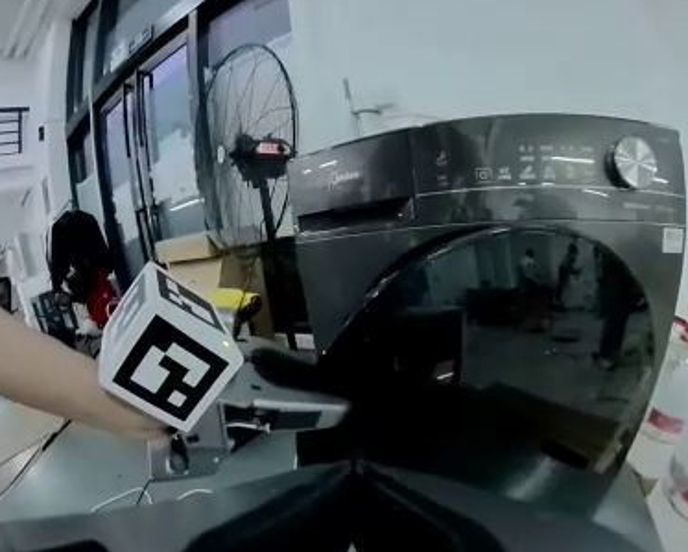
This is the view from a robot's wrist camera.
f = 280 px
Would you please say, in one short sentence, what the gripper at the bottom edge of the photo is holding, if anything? The gripper at the bottom edge doesn't appear to be holding anything.
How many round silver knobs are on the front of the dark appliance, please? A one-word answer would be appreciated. One
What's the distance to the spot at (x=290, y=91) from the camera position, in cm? Approx. 124 cm.
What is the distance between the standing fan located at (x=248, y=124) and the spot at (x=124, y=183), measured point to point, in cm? Approx. 174 cm.
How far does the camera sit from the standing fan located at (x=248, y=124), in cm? Approx. 153 cm.
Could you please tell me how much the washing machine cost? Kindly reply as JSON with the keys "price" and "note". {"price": null, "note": "I'm sorry, but the price can't be told from this photo."}
